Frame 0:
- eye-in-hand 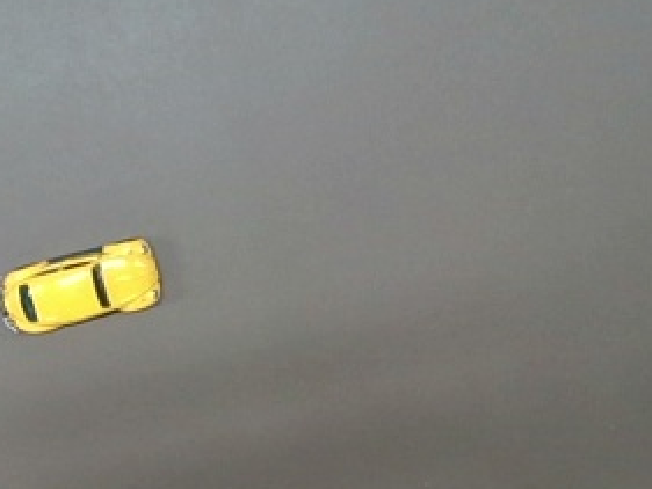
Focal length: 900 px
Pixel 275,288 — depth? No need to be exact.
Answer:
631 millimetres
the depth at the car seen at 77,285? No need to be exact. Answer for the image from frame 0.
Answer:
575 millimetres
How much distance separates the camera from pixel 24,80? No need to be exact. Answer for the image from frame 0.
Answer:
586 millimetres
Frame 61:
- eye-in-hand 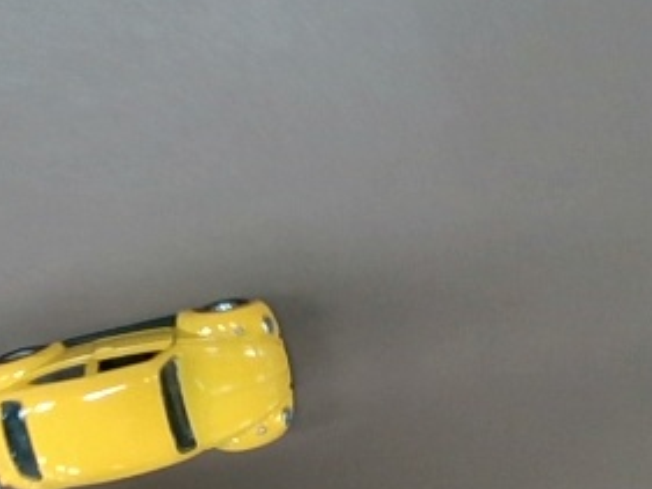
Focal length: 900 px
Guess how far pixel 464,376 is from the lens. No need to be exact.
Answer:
317 millimetres
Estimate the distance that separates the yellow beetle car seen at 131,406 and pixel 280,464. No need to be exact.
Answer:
68 millimetres
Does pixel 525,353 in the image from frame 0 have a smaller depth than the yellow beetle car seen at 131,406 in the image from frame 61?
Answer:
No
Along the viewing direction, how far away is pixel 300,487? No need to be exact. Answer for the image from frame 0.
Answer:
650 millimetres
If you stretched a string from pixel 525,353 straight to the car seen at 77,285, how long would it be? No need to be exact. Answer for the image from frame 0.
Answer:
322 millimetres
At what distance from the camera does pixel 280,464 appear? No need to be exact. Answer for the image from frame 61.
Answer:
310 millimetres
